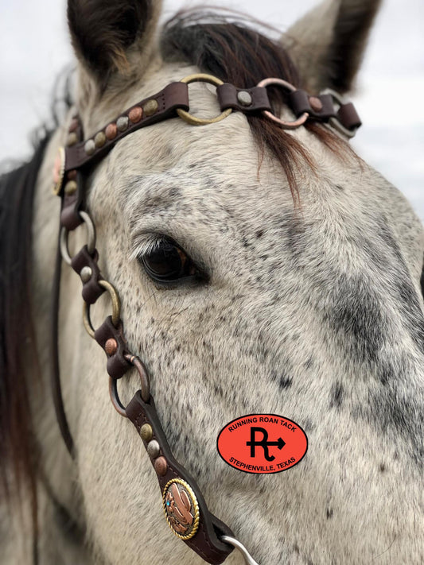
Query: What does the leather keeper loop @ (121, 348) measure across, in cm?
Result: 1.6 centimetres
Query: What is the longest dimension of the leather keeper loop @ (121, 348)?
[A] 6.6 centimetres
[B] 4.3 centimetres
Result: B
